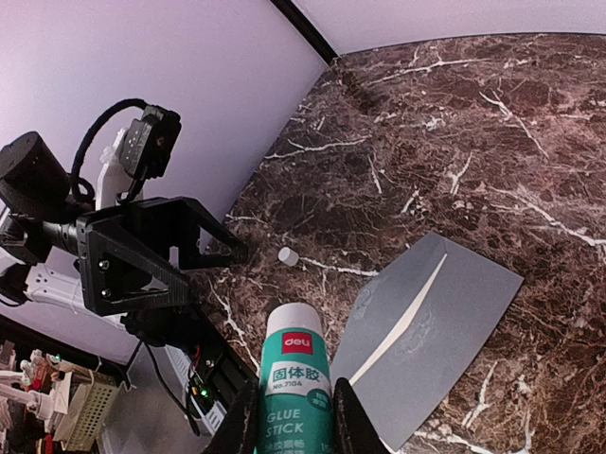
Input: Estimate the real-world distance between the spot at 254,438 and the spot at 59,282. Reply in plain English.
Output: It comes to 0.531 metres.
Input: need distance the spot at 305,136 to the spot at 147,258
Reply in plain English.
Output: 0.544 metres or so.
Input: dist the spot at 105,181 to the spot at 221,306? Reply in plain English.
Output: Straight line: 0.394 metres.
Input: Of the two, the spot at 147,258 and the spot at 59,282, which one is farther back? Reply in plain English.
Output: The spot at 59,282 is deeper.
